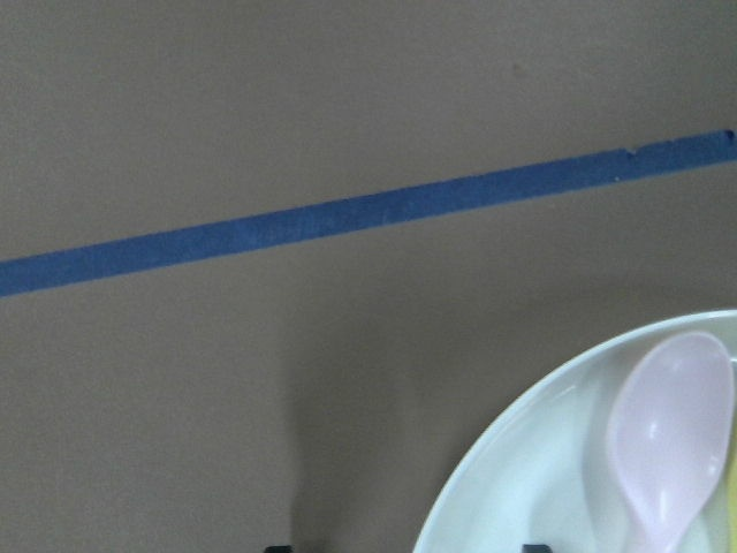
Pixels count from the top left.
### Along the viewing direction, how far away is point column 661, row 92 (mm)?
approx. 159 millimeters

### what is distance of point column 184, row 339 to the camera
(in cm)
approx. 16 centimeters

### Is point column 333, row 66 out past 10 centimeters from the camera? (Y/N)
Y

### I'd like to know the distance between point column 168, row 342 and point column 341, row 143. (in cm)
approx. 8 centimeters

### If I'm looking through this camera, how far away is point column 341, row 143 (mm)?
approx. 156 millimeters

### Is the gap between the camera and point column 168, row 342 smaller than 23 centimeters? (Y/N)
Y

